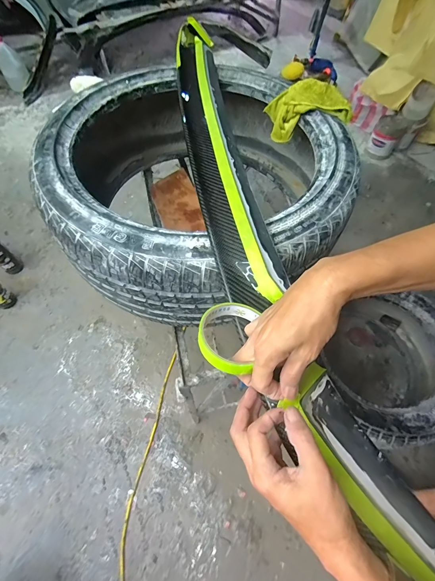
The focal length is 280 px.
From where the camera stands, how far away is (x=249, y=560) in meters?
0.89

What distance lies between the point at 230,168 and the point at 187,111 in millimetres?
207

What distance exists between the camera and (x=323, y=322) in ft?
0.82

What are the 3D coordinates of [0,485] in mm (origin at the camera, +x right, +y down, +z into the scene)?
(-762, 684, 986)

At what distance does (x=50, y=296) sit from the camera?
1.36m

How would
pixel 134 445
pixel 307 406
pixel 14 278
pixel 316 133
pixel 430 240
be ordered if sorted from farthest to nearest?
pixel 14 278
pixel 134 445
pixel 316 133
pixel 307 406
pixel 430 240

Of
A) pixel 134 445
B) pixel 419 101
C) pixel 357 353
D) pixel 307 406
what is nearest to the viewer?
pixel 307 406

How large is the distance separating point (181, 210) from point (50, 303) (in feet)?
2.99

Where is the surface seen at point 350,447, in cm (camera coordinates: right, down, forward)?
(13.9, 16.4, 29.4)

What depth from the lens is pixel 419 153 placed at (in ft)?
6.70

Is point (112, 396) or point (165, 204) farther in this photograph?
point (112, 396)

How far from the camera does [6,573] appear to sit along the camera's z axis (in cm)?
88.9

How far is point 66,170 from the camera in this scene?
21.02 inches

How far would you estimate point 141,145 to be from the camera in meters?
0.93

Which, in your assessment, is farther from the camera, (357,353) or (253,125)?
(357,353)

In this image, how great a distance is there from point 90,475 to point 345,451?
3.424ft

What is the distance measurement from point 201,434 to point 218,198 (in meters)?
0.94

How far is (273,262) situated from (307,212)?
0.14 meters

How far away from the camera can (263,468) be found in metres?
0.25

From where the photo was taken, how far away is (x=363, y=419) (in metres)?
0.89

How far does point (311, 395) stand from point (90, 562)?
1.09 m

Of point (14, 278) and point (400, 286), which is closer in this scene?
point (400, 286)

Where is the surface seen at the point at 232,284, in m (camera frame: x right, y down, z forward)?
(0.021, -0.008, 0.378)
